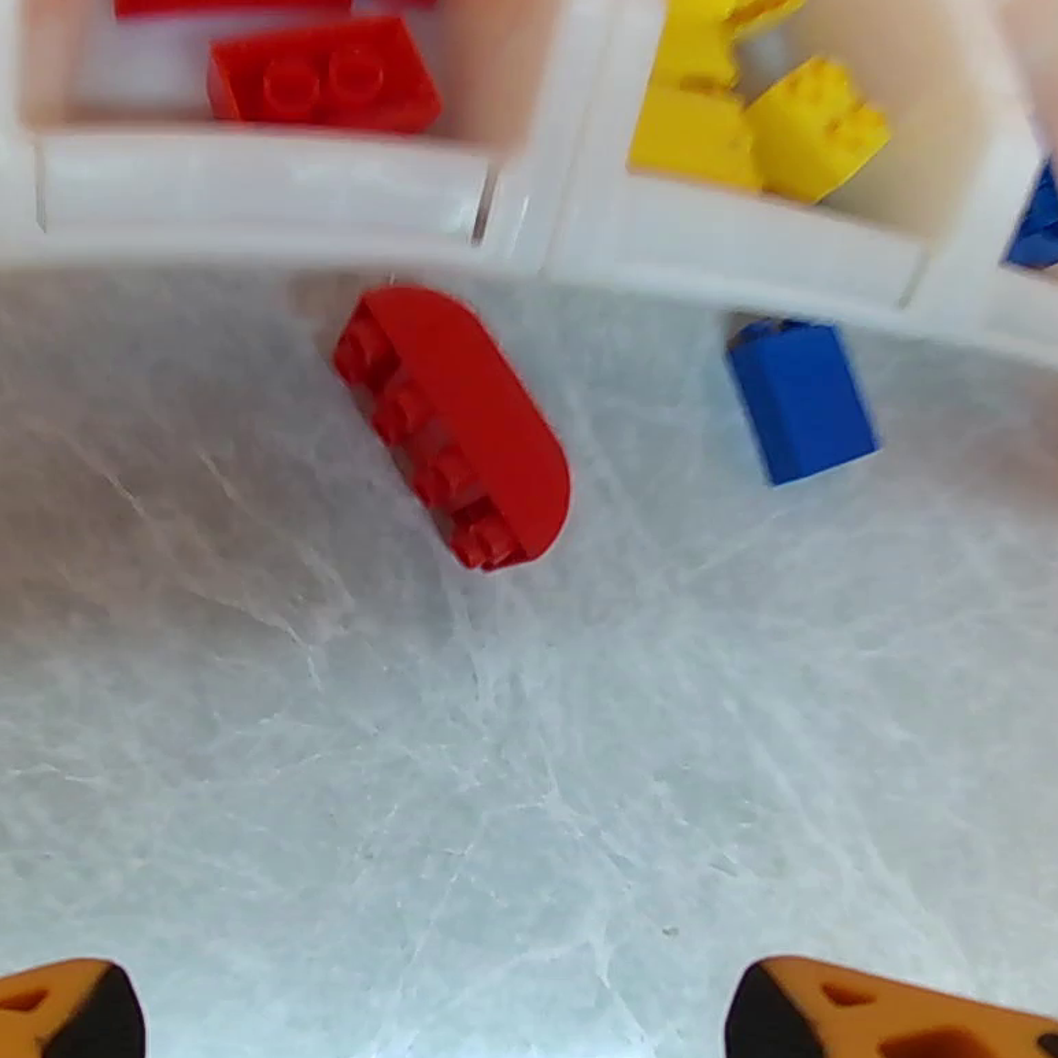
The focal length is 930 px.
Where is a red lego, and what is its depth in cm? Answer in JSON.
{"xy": [487, 461], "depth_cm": 18.2}
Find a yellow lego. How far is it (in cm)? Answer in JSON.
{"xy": [816, 134], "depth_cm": 20.5}
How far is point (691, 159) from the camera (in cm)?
20.0
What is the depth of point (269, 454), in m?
0.203
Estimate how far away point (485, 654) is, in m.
0.209
